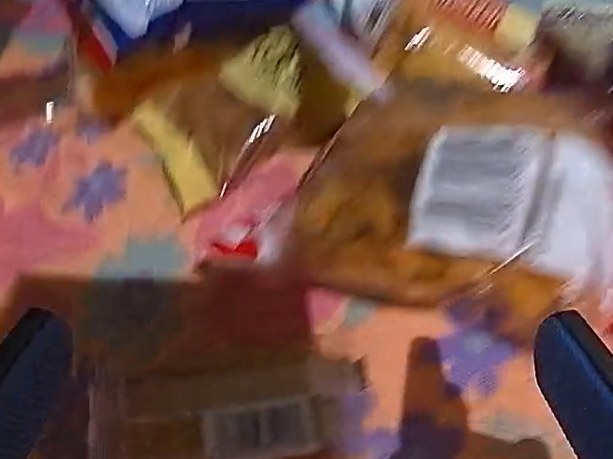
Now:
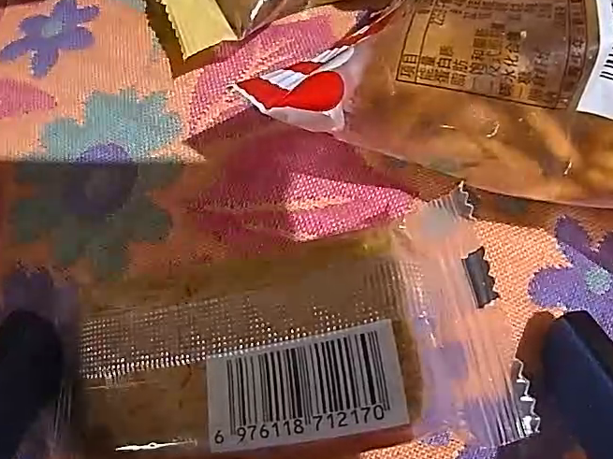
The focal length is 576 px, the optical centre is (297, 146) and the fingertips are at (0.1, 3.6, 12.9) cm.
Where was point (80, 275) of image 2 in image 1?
[126, 361]
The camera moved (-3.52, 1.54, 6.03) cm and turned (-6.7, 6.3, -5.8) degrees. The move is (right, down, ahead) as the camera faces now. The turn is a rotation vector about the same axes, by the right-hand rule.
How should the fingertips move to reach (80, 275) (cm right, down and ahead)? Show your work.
In image 1: (126, 361)
Lens distortion: too large to triangulate
Depth by eye ≈ 11.3 cm
Right of the camera ≈ -4.6 cm
Down from the camera ≈ 2.7 cm
Offset = (right, down, depth) − fingertips = (-4.6, 2.7, 11.3) − (0.1, 3.6, 12.9) = (-4.7, -0.9, -1.6) cm
Between the fingers? maybe
